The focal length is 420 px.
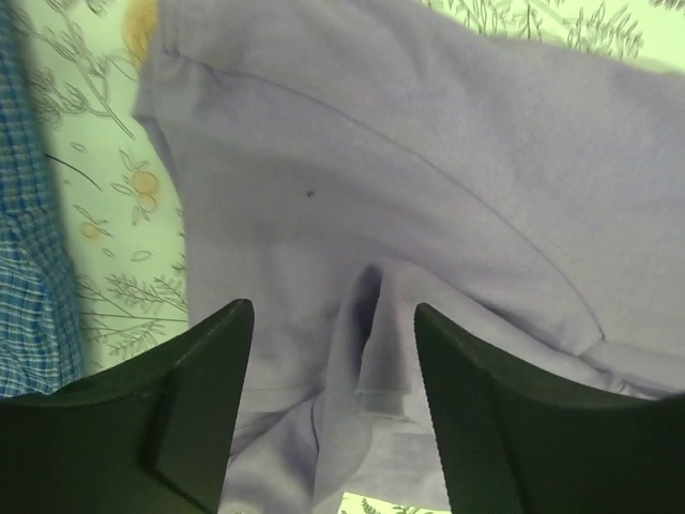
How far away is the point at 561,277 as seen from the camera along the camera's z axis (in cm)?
19.7

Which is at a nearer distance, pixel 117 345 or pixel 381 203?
pixel 381 203

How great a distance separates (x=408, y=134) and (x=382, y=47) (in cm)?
3.7

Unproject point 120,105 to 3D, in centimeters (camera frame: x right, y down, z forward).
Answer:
(-9.9, -7.2, 19.2)

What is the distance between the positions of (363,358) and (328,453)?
0.051 metres

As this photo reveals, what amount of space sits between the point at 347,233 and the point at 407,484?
0.490 ft

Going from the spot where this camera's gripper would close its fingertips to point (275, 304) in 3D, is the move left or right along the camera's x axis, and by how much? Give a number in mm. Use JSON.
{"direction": "left", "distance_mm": 28}

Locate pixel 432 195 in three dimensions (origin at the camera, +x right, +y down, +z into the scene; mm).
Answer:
(45, -30, 193)

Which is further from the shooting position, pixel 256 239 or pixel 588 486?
pixel 256 239

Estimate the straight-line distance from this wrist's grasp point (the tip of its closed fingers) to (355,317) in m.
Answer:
0.034

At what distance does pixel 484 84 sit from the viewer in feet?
0.574

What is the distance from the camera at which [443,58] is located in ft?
0.566

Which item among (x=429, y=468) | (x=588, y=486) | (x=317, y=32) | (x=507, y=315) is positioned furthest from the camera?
(x=429, y=468)

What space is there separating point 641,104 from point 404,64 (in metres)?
0.099

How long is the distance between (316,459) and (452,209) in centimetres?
14.1

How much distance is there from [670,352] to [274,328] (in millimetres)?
196

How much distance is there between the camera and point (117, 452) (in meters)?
0.061

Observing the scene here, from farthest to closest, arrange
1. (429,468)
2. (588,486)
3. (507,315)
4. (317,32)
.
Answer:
(429,468) > (507,315) > (317,32) > (588,486)

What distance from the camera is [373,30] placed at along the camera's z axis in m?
0.171

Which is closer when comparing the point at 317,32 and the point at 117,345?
the point at 317,32

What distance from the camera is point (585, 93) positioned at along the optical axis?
171 millimetres

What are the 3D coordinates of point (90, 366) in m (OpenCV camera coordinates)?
(-0.145, 0.063, 0.247)

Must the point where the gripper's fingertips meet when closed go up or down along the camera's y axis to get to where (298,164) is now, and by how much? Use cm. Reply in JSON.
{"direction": "up", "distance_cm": 6.2}

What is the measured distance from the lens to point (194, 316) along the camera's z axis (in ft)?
0.712

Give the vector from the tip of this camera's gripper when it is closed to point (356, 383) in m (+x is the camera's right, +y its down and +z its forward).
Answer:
(0.011, 0.035, 0.031)

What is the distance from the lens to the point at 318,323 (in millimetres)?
213

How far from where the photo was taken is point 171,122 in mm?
173
